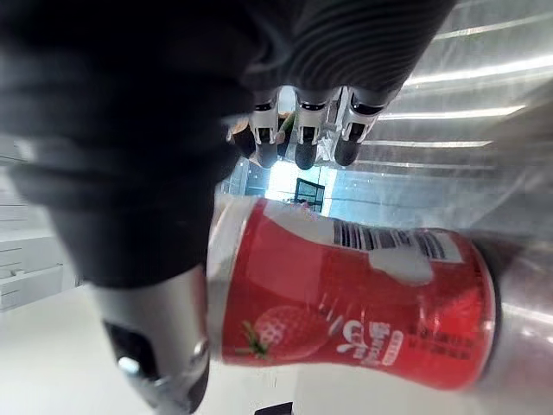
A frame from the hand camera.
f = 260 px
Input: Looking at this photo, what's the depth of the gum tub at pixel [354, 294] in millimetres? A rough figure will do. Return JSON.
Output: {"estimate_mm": 109}
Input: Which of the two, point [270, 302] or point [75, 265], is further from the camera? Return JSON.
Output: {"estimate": "point [270, 302]"}
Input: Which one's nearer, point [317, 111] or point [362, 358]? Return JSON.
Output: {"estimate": "point [362, 358]"}
